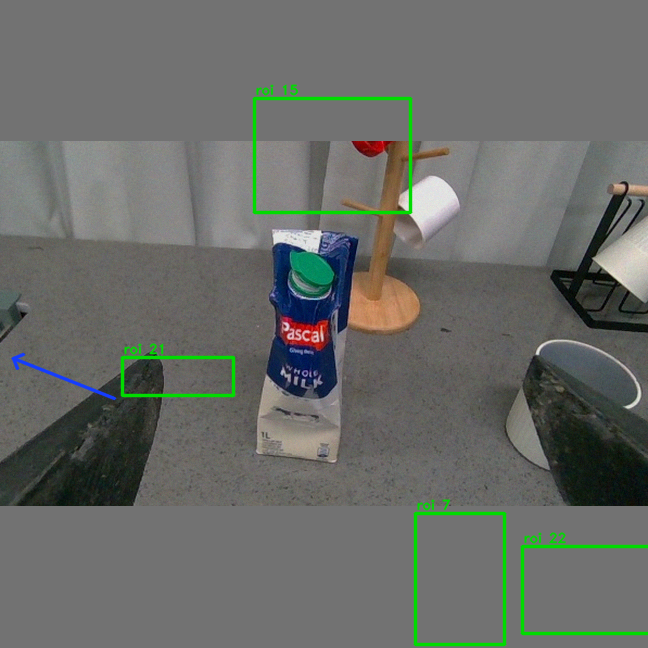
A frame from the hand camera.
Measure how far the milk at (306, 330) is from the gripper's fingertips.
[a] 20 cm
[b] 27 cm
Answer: a
